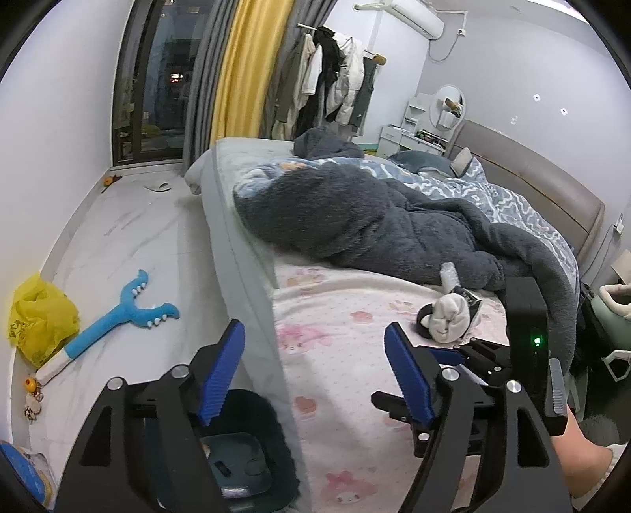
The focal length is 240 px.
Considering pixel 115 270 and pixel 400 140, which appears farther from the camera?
pixel 400 140

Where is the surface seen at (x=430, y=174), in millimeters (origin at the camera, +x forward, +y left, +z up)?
(1336, -728, 548)

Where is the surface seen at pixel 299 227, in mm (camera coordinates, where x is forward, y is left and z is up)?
(330, 20, 47)

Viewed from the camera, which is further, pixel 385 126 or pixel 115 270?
pixel 385 126

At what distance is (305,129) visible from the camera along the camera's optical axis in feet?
5.672

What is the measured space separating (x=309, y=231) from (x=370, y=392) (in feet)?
0.723

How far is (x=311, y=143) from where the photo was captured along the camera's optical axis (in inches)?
30.30

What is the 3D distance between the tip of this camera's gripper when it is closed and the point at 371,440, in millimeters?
166

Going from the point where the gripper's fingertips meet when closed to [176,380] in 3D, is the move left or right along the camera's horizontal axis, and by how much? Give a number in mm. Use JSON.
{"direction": "left", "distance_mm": 47}

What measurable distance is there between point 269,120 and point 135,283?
1.555 m

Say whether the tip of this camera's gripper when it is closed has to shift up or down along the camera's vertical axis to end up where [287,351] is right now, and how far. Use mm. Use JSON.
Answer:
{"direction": "down", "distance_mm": 75}

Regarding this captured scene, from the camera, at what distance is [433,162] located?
141.4 centimetres

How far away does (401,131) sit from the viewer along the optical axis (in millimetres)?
2110

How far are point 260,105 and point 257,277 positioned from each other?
1748mm

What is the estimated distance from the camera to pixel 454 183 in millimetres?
987

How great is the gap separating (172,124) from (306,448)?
2399 millimetres

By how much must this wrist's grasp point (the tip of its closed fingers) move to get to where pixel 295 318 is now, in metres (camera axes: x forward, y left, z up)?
(0.177, 0.024, -0.038)

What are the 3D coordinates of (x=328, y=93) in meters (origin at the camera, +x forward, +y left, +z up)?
(1.657, -0.119, 1.390)

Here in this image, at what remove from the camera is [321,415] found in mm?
229

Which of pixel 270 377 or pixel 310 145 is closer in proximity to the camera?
pixel 270 377

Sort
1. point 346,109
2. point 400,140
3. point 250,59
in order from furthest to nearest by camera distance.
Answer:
1. point 400,140
2. point 346,109
3. point 250,59

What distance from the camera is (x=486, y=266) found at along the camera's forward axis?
0.428 meters

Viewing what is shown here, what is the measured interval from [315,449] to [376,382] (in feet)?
0.354

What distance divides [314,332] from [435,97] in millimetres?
2768

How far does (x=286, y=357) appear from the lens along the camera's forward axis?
282 millimetres

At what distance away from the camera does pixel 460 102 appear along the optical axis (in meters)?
1.708

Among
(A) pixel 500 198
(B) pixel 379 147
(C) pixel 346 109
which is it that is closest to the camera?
(A) pixel 500 198
